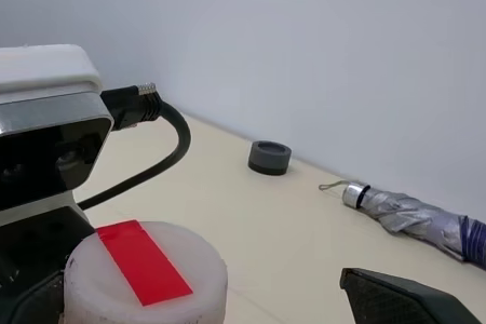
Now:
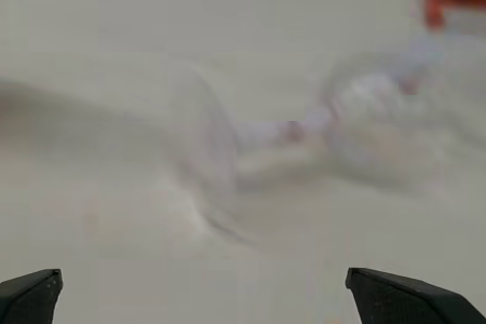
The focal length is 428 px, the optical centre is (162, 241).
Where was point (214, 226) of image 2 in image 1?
out of view
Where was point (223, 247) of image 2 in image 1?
out of view
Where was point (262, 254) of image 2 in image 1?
out of view
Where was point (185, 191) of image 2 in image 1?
out of view
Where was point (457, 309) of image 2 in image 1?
on the gripper
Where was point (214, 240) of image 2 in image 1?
out of view
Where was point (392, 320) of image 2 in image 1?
on the gripper
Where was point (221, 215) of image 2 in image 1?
out of view
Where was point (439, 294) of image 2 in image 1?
on the gripper
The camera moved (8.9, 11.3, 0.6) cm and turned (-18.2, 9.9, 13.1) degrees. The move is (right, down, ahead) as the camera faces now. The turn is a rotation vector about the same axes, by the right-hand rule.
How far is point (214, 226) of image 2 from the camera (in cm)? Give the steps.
Match in image 1: out of view, so can't triangulate
Estimated depth ≈ 24.4 cm
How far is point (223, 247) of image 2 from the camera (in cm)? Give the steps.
Match in image 1: out of view, so can't triangulate
Estimated depth ≈ 23.3 cm
